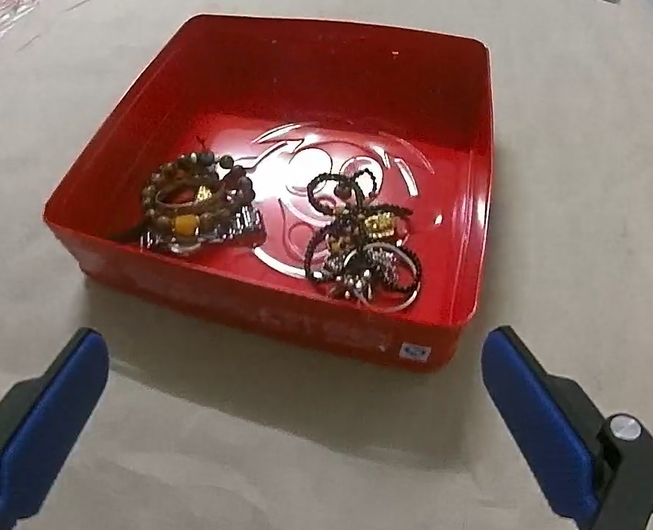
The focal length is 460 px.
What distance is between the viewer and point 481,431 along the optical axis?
22.8cm

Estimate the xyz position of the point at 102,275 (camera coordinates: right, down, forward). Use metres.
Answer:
(-0.141, 0.010, 0.266)

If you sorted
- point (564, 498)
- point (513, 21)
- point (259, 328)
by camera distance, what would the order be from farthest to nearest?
point (513, 21), point (259, 328), point (564, 498)

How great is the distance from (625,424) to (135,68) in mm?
473

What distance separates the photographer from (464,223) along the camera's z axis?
0.964ft

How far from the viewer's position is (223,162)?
1.026 feet

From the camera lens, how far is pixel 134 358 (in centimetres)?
25.5

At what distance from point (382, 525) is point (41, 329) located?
0.24 m

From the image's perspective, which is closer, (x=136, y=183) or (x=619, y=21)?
(x=136, y=183)

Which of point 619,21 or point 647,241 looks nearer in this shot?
point 647,241

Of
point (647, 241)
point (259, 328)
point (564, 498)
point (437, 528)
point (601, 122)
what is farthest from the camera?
point (601, 122)

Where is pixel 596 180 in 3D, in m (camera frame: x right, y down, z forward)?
(0.215, -0.060, 0.312)

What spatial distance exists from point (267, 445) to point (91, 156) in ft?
0.68

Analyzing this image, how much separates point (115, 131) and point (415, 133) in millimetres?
223

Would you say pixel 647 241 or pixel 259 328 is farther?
pixel 647 241

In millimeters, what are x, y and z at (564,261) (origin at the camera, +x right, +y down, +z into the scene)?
(160, 2, 277)

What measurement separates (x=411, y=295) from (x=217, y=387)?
0.12 metres

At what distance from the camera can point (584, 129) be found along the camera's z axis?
0.34 metres

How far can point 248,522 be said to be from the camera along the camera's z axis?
0.21 meters

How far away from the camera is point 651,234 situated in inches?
11.23

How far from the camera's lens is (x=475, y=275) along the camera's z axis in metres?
0.21

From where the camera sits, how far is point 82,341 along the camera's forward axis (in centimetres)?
9.6

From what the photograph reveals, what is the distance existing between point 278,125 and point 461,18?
0.846 ft
